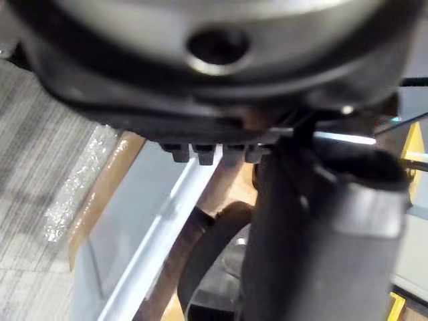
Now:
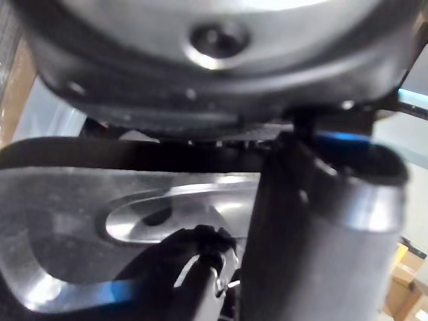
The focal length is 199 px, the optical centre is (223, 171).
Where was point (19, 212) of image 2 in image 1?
out of view
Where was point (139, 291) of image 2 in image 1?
out of view
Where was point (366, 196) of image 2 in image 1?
moved
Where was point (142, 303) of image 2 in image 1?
out of view
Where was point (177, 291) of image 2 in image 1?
out of view
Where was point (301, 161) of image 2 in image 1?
on the gripper
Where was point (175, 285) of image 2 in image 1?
out of view
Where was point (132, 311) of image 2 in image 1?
out of view
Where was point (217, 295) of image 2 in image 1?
out of view
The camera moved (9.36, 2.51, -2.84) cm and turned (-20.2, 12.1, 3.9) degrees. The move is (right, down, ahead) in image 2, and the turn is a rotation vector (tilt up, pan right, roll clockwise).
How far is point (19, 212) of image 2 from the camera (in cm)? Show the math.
Match in image 1: out of view, so can't triangulate
Depth by eye ≈ 9.1 cm
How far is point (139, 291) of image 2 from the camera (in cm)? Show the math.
Match in image 1: out of view, so can't triangulate
Depth by eye ≈ 9.8 cm
